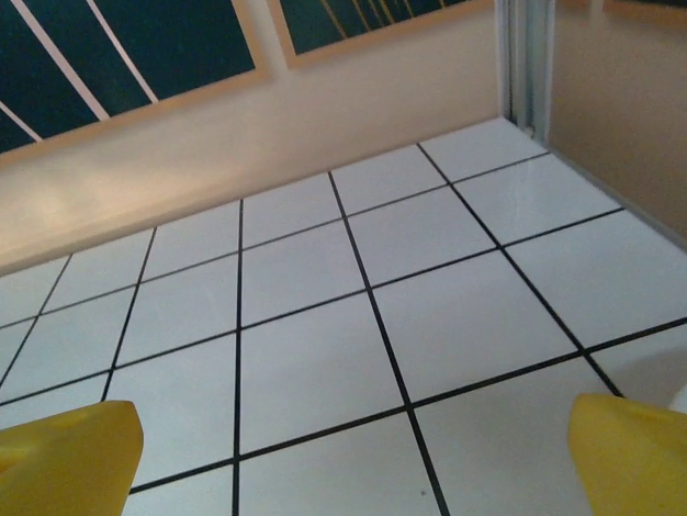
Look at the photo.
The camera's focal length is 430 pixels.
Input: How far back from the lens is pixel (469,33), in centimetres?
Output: 45.0 centimeters.
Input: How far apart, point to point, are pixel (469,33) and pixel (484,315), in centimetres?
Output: 32.6 centimeters.
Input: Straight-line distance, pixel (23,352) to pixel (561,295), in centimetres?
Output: 41.9 centimeters.
